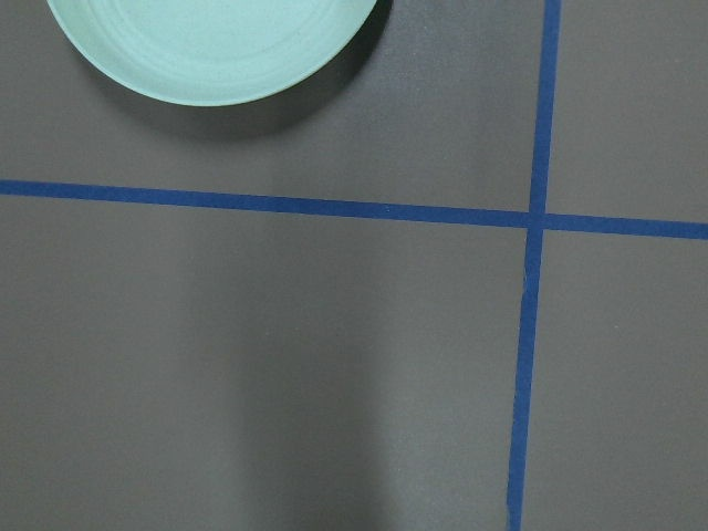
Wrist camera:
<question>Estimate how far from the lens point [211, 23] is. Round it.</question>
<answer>13 inches.</answer>
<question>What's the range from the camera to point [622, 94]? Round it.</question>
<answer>13 inches.</answer>
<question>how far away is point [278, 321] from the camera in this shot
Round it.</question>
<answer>13 inches.</answer>
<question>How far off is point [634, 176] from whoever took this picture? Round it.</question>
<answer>13 inches.</answer>
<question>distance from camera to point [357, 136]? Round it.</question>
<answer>13 inches.</answer>
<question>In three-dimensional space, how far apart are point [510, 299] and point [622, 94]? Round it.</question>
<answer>6 inches.</answer>
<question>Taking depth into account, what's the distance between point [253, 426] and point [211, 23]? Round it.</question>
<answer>11 inches.</answer>
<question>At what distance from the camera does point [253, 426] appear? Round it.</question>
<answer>14 inches.</answer>
